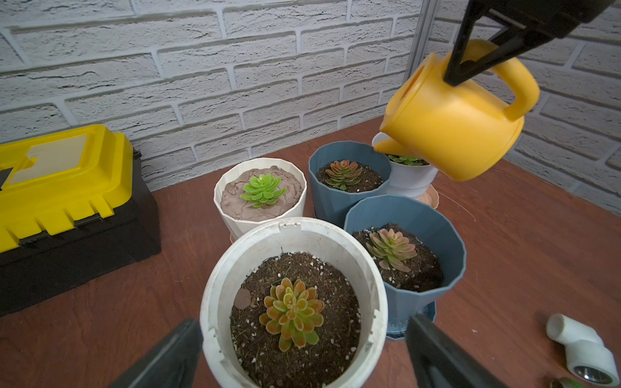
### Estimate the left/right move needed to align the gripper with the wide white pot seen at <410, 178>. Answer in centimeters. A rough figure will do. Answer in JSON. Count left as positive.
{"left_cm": -18}

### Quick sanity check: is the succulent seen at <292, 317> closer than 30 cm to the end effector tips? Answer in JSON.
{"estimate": true}

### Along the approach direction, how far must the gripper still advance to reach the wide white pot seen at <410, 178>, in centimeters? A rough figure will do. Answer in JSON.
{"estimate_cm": 29}

